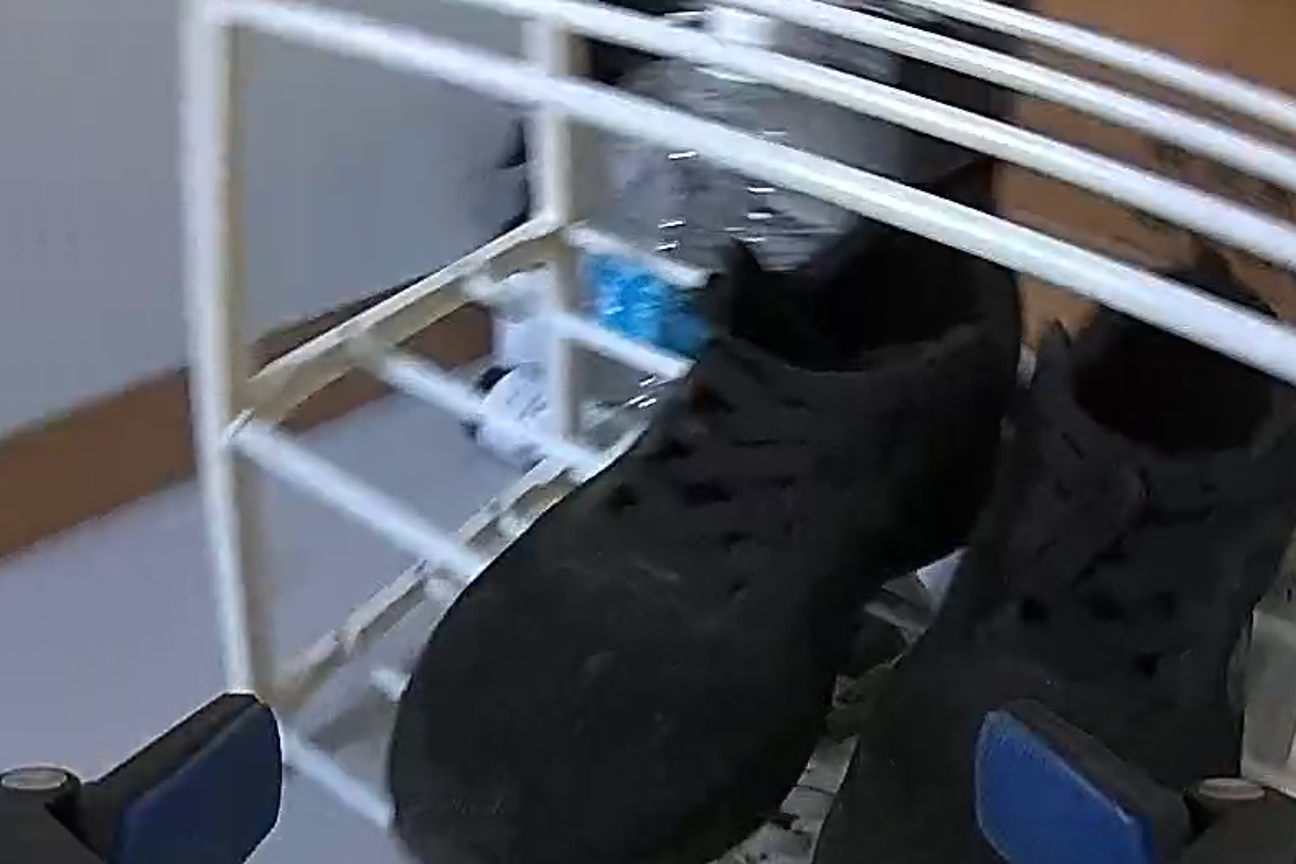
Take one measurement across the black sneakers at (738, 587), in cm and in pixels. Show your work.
Physical size ≈ 8.5 cm
Edge pixels: (585, 482), (848, 663)
Size in pixels = √((848 − 585)² + (663 − 482)²) = 319 px
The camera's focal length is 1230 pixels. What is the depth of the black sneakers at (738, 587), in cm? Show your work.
Distance from the camera = focal length × physical size / size in pixels = 1230 × 8.5 / 319 = 32.8 cm
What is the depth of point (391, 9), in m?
0.662
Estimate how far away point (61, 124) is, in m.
0.558
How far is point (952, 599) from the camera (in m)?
0.318
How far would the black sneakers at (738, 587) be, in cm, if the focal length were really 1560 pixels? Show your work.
Distance from the camera = focal length × physical size / size in pixels = 1560 × 8.5 / 319 = 41.6 cm
